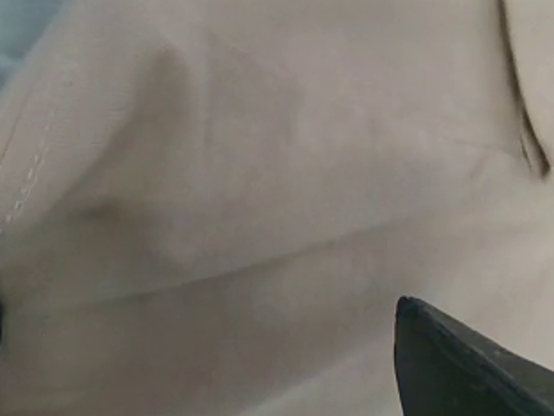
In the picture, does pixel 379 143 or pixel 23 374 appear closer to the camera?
pixel 23 374

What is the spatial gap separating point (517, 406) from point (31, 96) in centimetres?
10.3

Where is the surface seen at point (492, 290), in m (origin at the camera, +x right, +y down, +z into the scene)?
(0.061, 0.024, 0.202)

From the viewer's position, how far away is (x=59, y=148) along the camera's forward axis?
0.137m

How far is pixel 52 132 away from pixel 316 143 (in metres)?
0.063

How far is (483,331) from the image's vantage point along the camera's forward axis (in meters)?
0.203

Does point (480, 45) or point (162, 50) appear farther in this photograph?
point (480, 45)

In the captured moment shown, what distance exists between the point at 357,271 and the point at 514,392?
0.292 feet

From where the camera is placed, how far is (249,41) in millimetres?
160

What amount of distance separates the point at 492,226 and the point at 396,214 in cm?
3.2

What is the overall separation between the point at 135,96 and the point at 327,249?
6.3 centimetres

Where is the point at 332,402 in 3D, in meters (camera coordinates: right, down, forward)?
(0.015, 0.052, 0.185)

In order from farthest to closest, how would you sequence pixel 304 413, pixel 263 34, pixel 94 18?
pixel 304 413 > pixel 263 34 > pixel 94 18

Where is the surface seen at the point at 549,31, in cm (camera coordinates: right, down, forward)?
(7.2, -4.7, 19.0)

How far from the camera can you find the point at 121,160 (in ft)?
0.482

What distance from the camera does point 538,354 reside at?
8.37 inches

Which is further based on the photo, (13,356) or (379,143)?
(379,143)

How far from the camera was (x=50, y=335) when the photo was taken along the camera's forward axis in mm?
151

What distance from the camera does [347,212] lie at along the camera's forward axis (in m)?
0.175

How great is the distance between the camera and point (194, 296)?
16.3cm

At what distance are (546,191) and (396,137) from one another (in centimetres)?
5.2

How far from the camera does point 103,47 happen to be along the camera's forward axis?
141 mm

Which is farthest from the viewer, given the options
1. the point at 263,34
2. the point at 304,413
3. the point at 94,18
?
the point at 304,413
